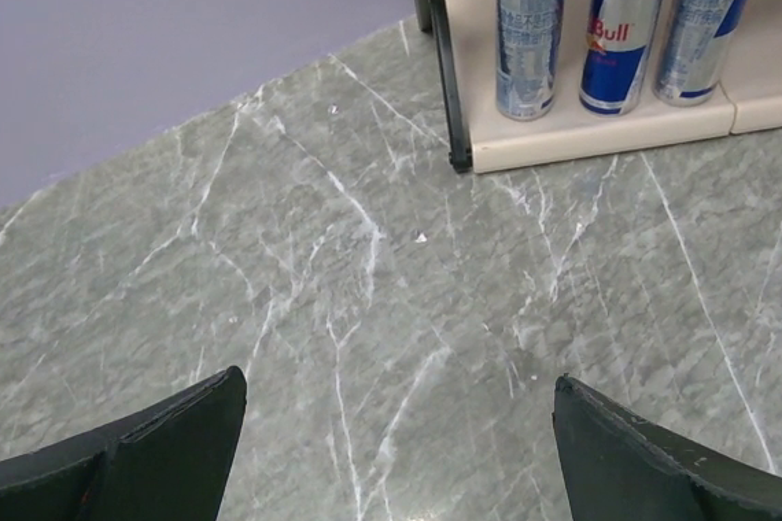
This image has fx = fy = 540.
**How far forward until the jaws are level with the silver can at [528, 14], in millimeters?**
352 mm

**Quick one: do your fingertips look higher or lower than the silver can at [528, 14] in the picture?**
lower

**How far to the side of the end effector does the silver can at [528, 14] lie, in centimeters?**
8.3 cm right

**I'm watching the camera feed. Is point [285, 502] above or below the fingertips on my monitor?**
below

